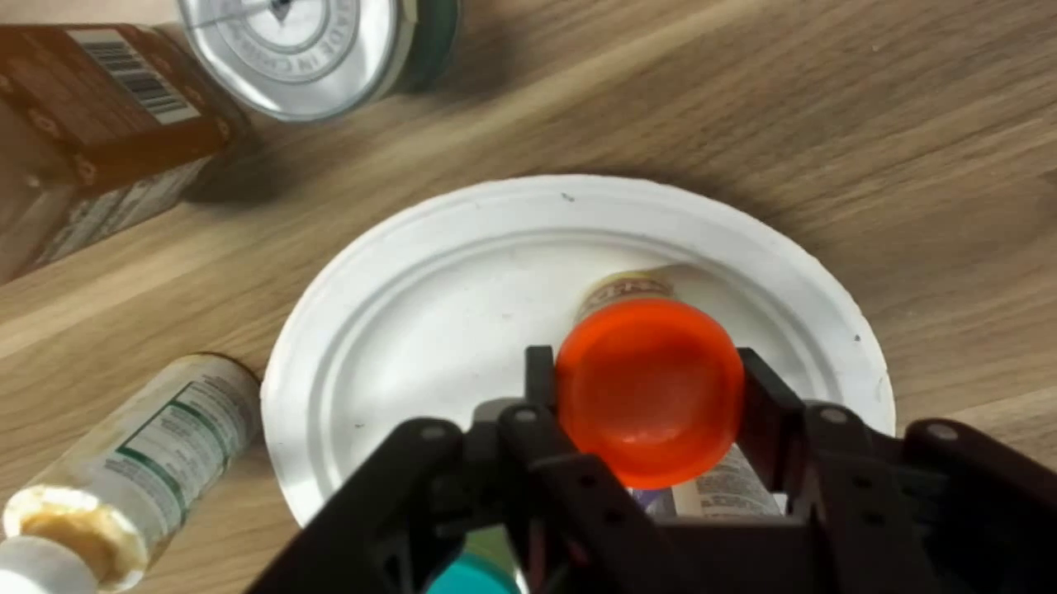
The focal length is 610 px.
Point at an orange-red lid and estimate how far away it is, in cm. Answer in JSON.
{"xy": [652, 403], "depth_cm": 15.4}
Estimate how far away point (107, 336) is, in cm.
23.3
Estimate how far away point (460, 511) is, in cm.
11.6
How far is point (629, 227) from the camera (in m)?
0.18
